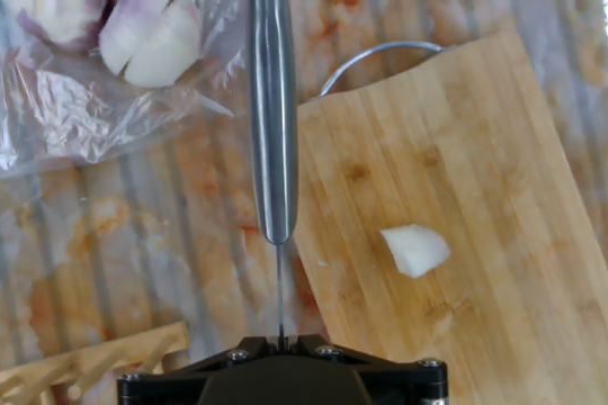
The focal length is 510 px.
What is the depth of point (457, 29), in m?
0.434
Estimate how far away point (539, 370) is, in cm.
41.1
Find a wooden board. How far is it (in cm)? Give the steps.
Position in the image: (431, 151)
Opposite edges: (320, 308), (585, 210)
Apparent size = √((585 − 320)² + (308 − 210)²) = 283 px
Actual size ≈ 23.0 cm
Distance from the camera = focal length × actual size ÷ apparent size = 510 × 23.0 ÷ 283 = 41.4 cm
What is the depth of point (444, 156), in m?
0.415
